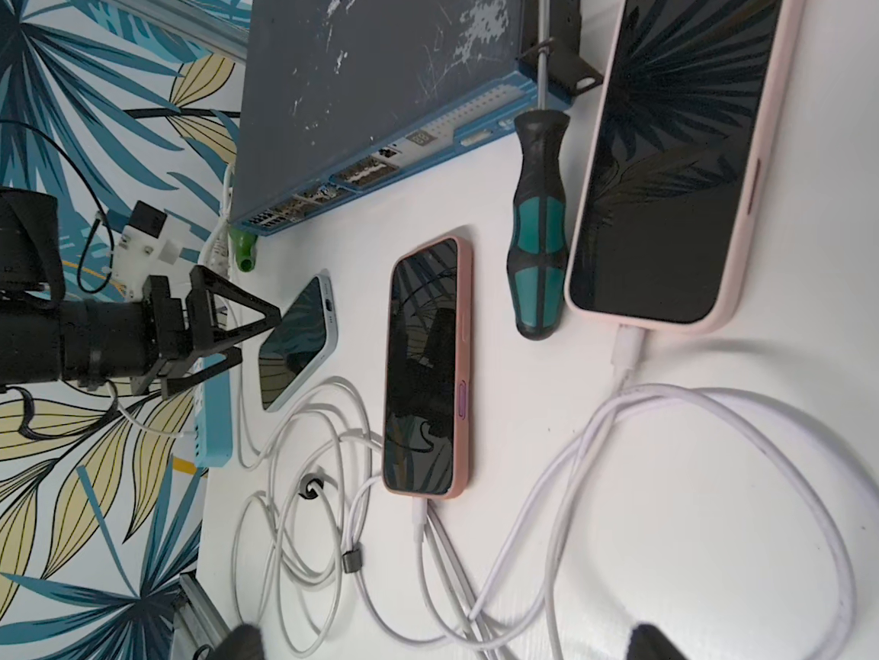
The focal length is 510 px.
**Determine the left-right offset of the screwdriver from the fingertips.
[a] left 43 millimeters
[b] right 43 millimeters**
b

**If we only count the gripper's forward direction, how far is the screwdriver from the fingertips?
[a] 174 millimeters
[b] 45 millimeters
[c] 71 millimeters
[d] 111 millimeters**
a

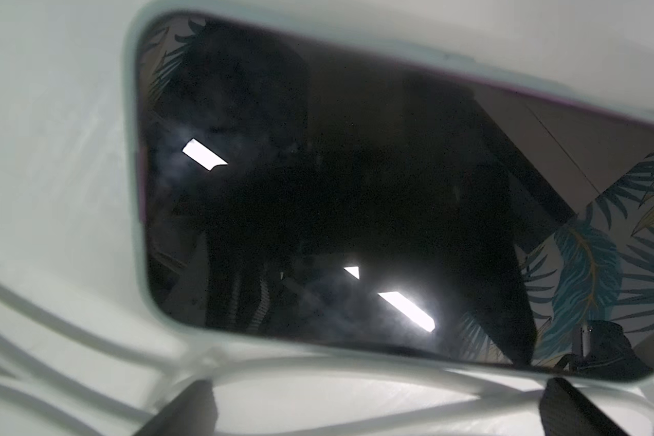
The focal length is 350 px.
**Determine the left-right offset of the phone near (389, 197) from the fingertips.**
Right 3 millimeters.

**If we only count the gripper's forward direction, how far is the phone from the fingertips?**
12 millimeters.

